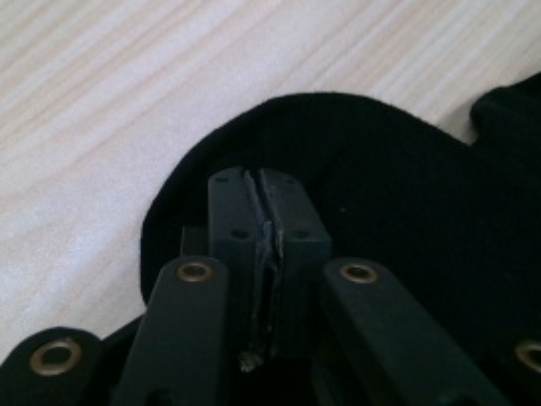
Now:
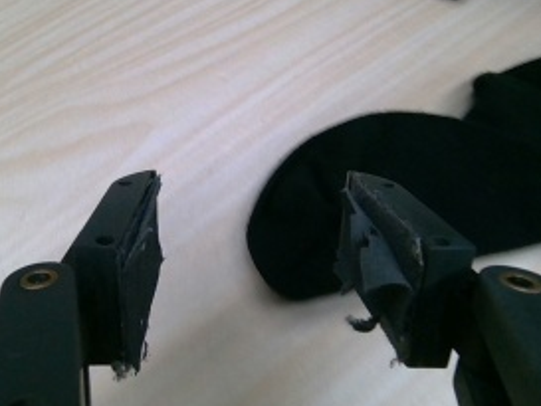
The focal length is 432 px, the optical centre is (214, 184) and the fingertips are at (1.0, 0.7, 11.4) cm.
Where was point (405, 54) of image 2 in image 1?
[441, 46]
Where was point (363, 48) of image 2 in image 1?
[378, 41]
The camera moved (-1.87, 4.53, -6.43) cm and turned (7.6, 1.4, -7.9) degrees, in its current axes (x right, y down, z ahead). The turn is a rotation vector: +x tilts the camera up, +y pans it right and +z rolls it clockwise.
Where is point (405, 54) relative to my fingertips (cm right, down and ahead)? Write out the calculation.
In image 1: (441, 46)
Lens distortion: small
Without the rotation = (441, 46) rotated by (-7.6, -1.4, 7.9) degrees = (434, 138)
Parallax in y = 138 - 54 = 84 px
Pixels from centre = 138 - 184 = -46 px
Depth = (focal length * move down - pixels from centre * move ahead) / parallax = (432 * 4.53 - (-46) * (-6.43)) / 84 = (1956.96 - 295.78) / 84 = 1661.18 / 84 = 19.8 cm
Right of the camera = (x - centre x) * depth / focal length = (405 - 214) * 19.8 / 432 = 8.8 cm
Down from the camera = (y - centre y) * depth / focal length = (54 - 184) * 19.8 / 432 = -6.0 cm
Offset = (right, down, depth) - fingertips = (8.8, -6.0, 19.8) - (1.0, 0.7, 11.4) = (7.8, -6.7, 8.4) cm
If I closed now, would that point be between the fingertips? no
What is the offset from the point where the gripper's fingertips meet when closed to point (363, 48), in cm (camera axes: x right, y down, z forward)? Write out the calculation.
In image 1: (378, 41)
Lens distortion: small
Without the rotation = (378, 41) rotated by (-7.6, -1.4, 7.9) degrees = (375, 125)
Parallax in y = 125 - 48 = 77 px
Pixels from centre = 125 - 184 = -59 px
Depth = (focal length * move down - pixels from centre * move ahead) / parallax = (432 * 4.53 - (-59) * (-6.43)) / 77 = (1956.96 - 379.37) / 77 = 1577.59 / 77 = 20.5 cm
Right of the camera = (x - centre x) * depth / focal length = (363 - 214) * 20.5 / 432 = 7.1 cm
Down from the camera = (y - centre y) * depth / focal length = (48 - 184) * 20.5 / 432 = -6.5 cm
Offset = (right, down, depth) - fingertips = (7.1, -6.5, 20.5) - (1.0, 0.7, 11.4) = (6.1, -7.2, 9.1) cm
If I closed now, would that point be between the fingertips? no
